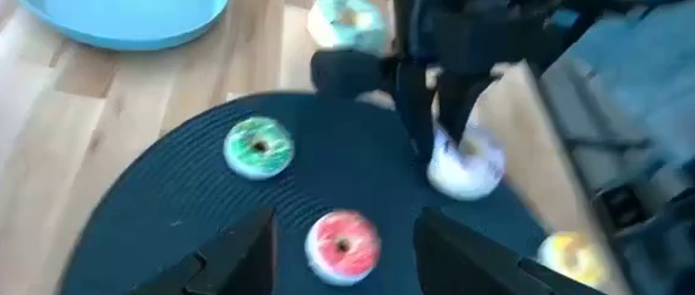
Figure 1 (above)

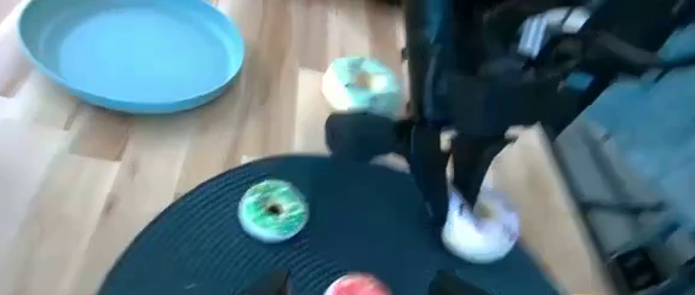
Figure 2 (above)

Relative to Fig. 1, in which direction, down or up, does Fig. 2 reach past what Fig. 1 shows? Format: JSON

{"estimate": "up"}

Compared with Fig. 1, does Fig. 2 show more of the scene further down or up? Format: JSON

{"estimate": "up"}

